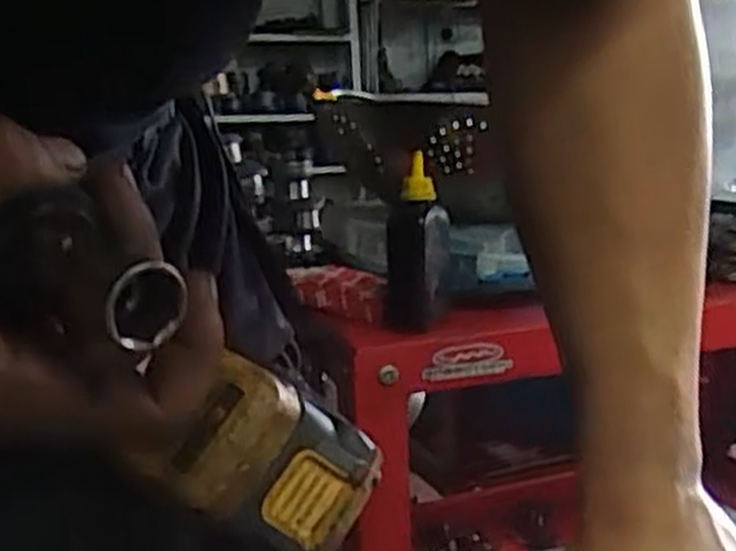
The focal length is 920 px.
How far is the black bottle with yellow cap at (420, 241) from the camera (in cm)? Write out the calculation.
Edges: (420, 149), (413, 332)
True size: about 14.2 cm
Size in pixels = sqrt((420 - 413)^2 + (332 - 149)^2) = 183 px
Distance from the camera = focal length * true size / size in pixels = 920 * 14.2 / 183 = 71.4 cm
